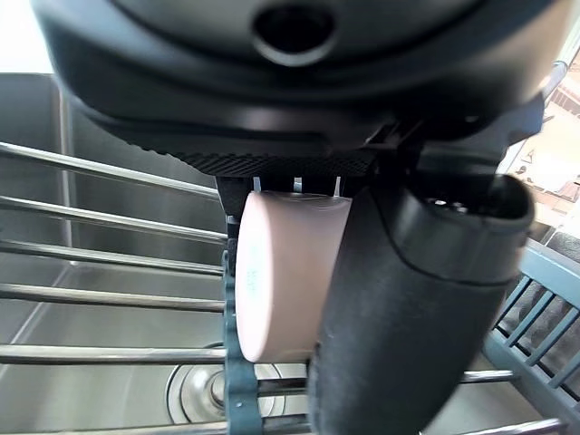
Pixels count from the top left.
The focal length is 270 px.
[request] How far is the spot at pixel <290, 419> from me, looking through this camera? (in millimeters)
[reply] Approximately 101 mm.
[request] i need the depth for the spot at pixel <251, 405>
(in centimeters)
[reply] It's 10.3 cm away.
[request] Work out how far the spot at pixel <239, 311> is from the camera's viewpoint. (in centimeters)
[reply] Close to 11.1 cm.
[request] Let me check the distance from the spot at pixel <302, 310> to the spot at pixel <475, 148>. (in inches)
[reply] It comes to 2.3 in.
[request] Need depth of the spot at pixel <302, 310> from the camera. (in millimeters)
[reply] It's 81 mm away.
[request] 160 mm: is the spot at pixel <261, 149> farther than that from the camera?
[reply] No
